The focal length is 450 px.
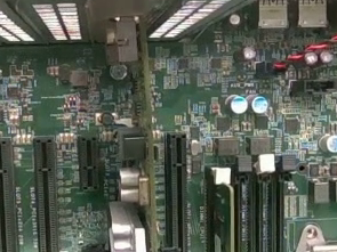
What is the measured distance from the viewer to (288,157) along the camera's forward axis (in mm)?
211

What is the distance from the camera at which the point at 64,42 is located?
0.670 ft

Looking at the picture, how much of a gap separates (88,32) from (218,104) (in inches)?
3.02

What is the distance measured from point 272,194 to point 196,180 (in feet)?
0.118

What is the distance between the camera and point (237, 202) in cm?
22.2

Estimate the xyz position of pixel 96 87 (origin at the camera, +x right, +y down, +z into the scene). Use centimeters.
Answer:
(-3.4, -1.8, 21.0)

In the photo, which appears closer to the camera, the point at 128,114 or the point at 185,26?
the point at 185,26

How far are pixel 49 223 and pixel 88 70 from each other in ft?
0.248

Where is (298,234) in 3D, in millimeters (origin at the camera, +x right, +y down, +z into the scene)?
(63, 53, 231)

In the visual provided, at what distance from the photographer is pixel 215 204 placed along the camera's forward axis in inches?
8.23

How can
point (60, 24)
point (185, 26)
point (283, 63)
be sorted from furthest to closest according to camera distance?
1. point (283, 63)
2. point (185, 26)
3. point (60, 24)

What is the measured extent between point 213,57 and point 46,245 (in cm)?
12.0

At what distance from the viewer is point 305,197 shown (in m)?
0.230

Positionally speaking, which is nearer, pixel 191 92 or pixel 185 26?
pixel 185 26

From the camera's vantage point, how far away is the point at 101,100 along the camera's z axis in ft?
0.691

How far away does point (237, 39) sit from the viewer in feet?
0.718

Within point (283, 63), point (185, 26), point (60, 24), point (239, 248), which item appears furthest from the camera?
point (239, 248)

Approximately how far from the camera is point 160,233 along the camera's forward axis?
217mm

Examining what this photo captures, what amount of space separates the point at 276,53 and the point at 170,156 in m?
0.071

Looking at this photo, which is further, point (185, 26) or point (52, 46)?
point (52, 46)

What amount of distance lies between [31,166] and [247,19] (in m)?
0.122

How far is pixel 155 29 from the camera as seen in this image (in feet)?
0.568

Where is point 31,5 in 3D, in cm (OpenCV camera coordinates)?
(-3.5, -3.1, 11.2)
